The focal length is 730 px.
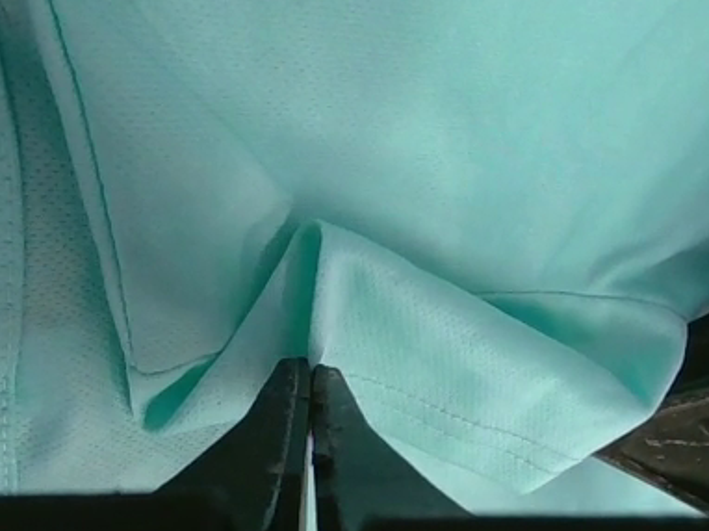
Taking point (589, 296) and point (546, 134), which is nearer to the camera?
point (546, 134)

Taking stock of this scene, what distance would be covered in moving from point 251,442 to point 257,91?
0.07 m

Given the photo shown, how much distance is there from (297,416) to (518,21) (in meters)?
0.10

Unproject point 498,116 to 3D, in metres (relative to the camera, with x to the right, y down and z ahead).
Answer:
(0.033, -0.034, 0.168)

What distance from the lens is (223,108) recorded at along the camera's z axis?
0.13 m

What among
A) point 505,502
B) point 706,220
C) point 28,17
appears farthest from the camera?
point 706,220

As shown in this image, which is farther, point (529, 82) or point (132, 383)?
point (529, 82)

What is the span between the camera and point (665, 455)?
0.22 metres

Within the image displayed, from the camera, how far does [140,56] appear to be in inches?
4.63

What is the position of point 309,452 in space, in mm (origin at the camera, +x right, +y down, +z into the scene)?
(-6, 26, 100)

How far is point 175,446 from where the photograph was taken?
0.16 metres

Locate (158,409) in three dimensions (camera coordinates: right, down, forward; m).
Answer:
(-0.042, 0.031, 0.153)

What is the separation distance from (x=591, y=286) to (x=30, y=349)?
15.6 cm

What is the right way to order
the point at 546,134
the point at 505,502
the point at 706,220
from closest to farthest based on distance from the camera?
the point at 546,134, the point at 505,502, the point at 706,220

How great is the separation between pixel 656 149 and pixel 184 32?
0.14 metres

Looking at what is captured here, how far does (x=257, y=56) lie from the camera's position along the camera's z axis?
0.13 meters

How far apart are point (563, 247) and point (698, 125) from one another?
5.3 cm

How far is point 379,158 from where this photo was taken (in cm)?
15.6

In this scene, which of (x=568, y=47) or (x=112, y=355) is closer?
(x=112, y=355)

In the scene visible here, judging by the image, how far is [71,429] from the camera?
14.6 cm

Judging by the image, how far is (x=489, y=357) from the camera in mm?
181

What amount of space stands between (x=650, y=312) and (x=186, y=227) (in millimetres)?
158

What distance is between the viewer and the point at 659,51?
186mm
